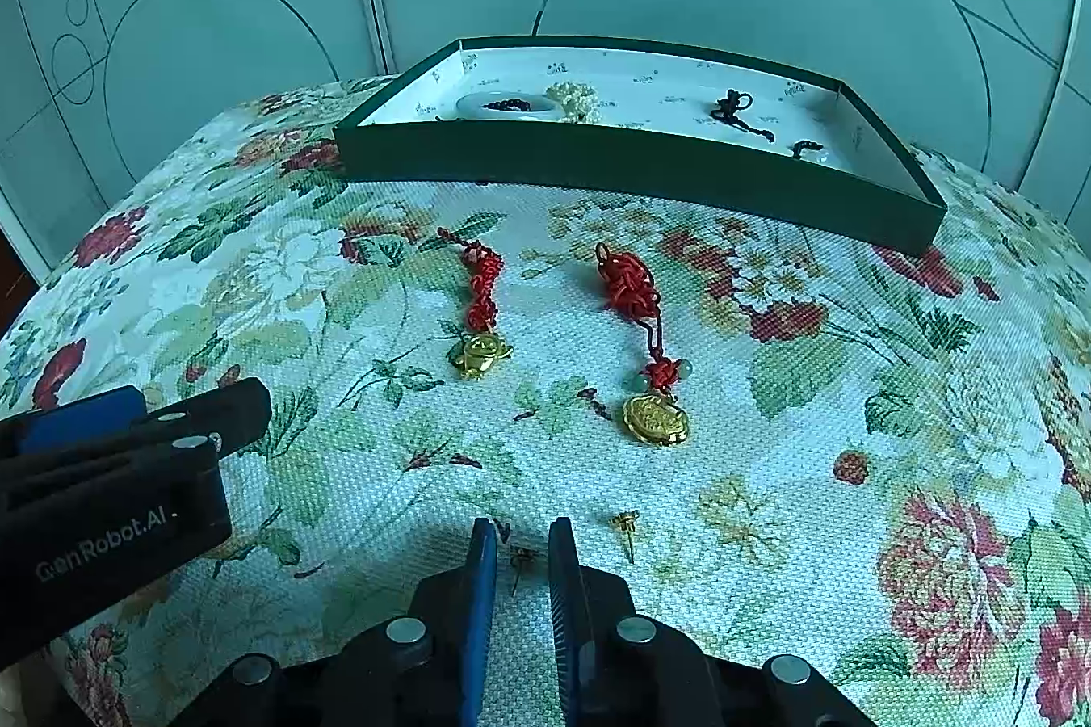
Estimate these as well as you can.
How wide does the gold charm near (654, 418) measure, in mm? 20 mm
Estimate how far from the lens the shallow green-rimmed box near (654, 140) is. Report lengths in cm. 19.6 cm
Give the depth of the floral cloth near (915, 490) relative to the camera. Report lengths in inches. 5.0 in
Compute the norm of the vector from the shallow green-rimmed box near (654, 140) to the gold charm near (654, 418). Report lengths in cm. 13.6 cm
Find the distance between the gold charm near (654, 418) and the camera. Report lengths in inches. 5.7 in
